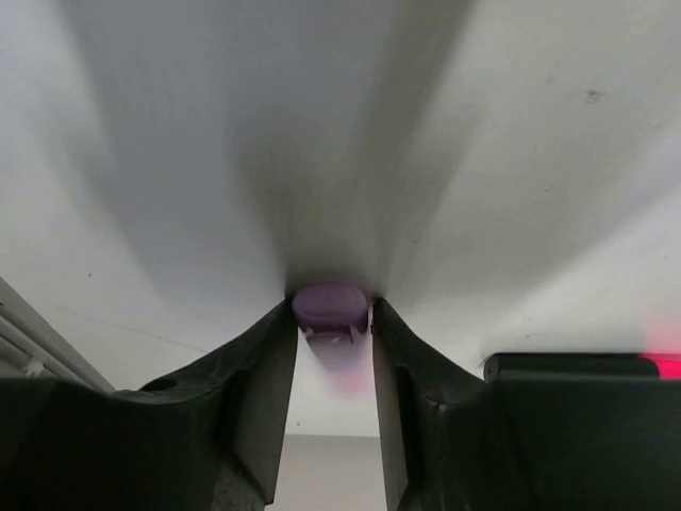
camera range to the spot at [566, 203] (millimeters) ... 99
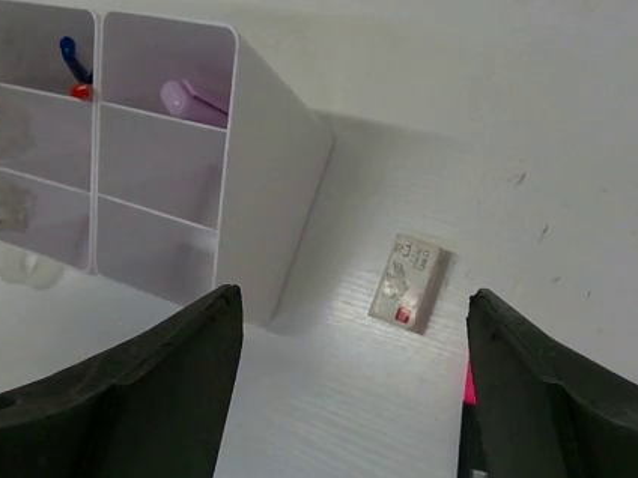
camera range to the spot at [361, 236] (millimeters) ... 387
